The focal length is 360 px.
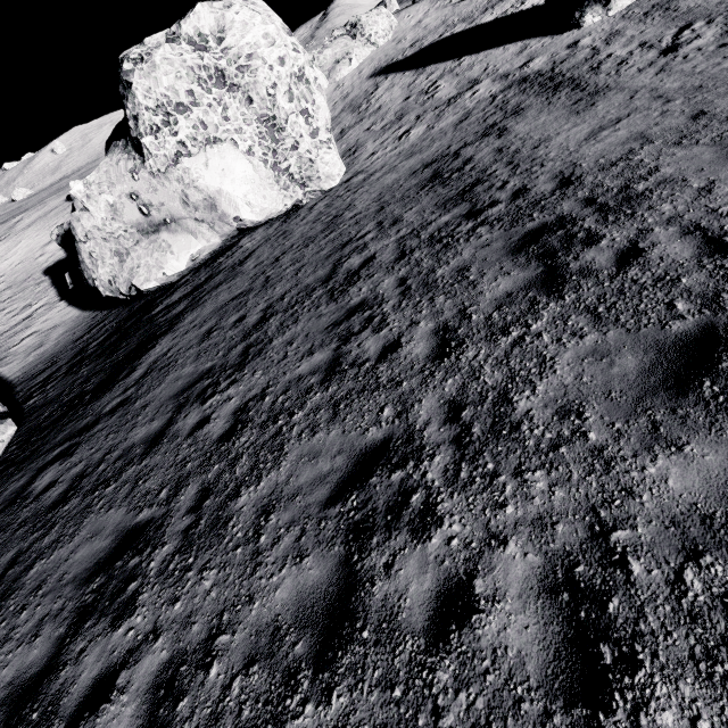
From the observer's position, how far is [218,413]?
7359 mm

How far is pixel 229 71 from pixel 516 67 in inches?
544

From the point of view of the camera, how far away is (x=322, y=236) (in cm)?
1297

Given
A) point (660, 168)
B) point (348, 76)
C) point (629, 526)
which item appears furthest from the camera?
point (348, 76)

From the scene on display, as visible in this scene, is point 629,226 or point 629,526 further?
point 629,226

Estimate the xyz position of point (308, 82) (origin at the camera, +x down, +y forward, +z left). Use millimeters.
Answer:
(-11040, 14273, 2163)

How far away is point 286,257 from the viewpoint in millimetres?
12992

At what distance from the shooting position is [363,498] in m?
4.52

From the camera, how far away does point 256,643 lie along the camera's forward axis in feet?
12.3

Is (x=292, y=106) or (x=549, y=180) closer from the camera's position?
(x=549, y=180)

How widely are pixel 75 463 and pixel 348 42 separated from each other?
129ft

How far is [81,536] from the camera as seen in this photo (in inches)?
246

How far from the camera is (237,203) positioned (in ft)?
47.0

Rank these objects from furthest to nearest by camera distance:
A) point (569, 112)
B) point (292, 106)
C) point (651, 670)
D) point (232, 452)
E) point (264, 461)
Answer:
point (292, 106) → point (569, 112) → point (232, 452) → point (264, 461) → point (651, 670)

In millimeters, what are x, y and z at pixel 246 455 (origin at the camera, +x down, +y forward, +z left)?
(1522, 6051, 1957)

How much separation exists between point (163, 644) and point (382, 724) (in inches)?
109

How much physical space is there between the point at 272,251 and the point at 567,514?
13.4 meters

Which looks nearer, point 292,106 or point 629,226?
point 629,226

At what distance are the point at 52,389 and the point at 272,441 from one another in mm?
13211

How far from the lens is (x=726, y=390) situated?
12.3ft

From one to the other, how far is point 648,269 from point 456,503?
15.2ft

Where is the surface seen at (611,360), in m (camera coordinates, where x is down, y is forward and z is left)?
(-0.05, 4.56, -3.10)

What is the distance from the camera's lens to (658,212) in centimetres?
635
